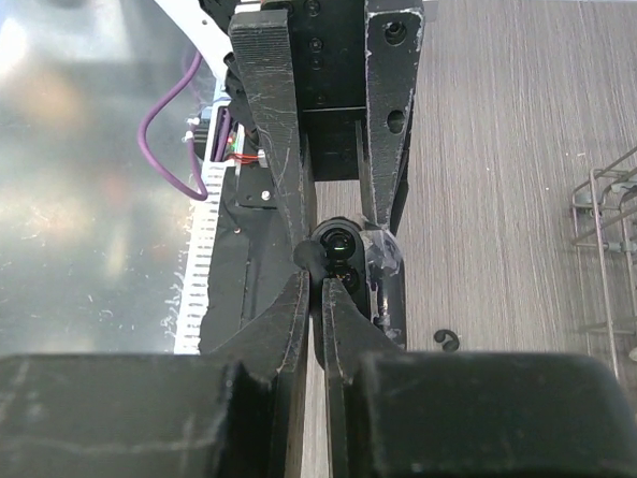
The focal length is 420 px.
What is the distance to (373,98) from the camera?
163mm

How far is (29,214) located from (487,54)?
0.610 meters

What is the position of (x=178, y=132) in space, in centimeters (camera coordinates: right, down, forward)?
(-17.5, -13.4, 52.7)

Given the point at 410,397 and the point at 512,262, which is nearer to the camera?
the point at 410,397

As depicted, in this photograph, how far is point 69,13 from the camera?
0.588 meters

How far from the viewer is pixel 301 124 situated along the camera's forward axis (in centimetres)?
18.0

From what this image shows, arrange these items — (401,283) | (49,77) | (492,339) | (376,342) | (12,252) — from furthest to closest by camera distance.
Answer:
1. (49,77)
2. (12,252)
3. (492,339)
4. (401,283)
5. (376,342)

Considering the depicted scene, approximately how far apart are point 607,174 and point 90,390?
23.33 inches

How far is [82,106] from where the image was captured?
542mm

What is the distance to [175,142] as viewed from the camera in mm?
523

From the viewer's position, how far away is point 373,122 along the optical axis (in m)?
0.168

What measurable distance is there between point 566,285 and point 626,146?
0.670ft

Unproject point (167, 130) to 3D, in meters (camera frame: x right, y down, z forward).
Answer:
(-0.191, -0.137, 0.528)

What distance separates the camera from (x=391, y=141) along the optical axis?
17.0 cm

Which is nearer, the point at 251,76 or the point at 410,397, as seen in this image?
the point at 410,397

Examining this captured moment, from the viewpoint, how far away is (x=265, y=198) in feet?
1.603

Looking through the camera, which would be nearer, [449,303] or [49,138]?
[449,303]

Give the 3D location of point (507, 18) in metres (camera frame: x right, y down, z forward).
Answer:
(0.261, -0.303, 0.568)

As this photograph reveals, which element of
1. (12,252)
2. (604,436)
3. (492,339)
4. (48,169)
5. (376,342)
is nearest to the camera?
(604,436)

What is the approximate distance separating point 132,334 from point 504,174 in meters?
0.462

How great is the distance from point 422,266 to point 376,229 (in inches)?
12.50

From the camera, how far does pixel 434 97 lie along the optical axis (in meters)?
0.532

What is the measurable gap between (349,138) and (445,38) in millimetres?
445
